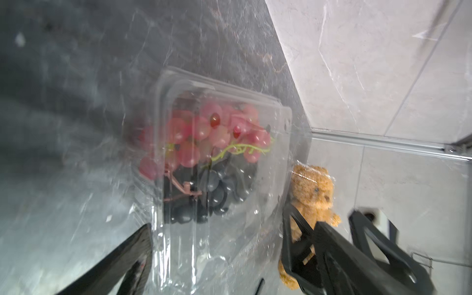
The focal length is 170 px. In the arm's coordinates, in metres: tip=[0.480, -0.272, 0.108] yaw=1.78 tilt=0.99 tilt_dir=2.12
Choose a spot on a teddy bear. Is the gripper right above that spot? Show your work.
Teddy bear: at (312, 188)
Going straight down, the gripper lands at: (152, 190)
Gap right in the picture ≈ 0.403 m
Gap up in the picture ≈ -0.142 m
Picture right, in the arm's axes = (cos(yaw), sin(yaw)) = (cos(1.78), sin(1.78)) = (-0.208, 0.978)
Picture up, in the arm's axes = (-sin(yaw), cos(yaw)) = (-0.978, -0.208)
Move = gap right * picture right + gap up * picture up = 0.403 * (-0.208, 0.978) + (-0.142) * (-0.978, -0.208) = (0.055, 0.424) m
New position = tip + move = (0.480, -0.272) + (0.055, 0.424) = (0.535, 0.152) m
Length of the move = sqrt(0.055^2 + 0.424^2) = 0.428 m
Lined up (within 0.02 m)? 0.428 >= 0.02, so no
